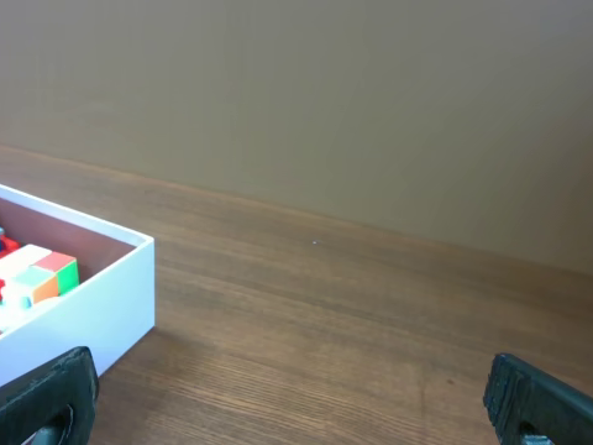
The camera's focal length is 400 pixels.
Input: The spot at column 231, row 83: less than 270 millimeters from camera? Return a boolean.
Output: false
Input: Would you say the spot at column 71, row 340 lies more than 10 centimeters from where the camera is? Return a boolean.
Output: true
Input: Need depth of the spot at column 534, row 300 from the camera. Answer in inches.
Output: about 19.9 inches
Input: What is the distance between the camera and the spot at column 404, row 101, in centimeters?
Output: about 54.8 centimeters
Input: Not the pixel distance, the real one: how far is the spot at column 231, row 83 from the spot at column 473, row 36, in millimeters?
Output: about 330 millimeters
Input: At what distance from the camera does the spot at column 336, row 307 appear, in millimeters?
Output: about 429 millimeters
